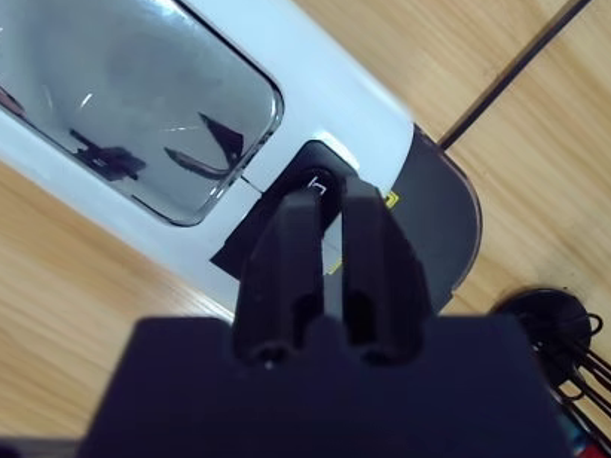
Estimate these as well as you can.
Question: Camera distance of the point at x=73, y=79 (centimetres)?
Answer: 11.6 centimetres

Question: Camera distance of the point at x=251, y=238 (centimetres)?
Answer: 13.0 centimetres

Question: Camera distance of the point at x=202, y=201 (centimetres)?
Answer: 12.7 centimetres

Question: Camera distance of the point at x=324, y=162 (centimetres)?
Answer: 12.6 centimetres

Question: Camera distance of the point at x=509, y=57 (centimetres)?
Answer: 33.5 centimetres

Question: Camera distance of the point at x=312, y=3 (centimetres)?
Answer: 31.4 centimetres

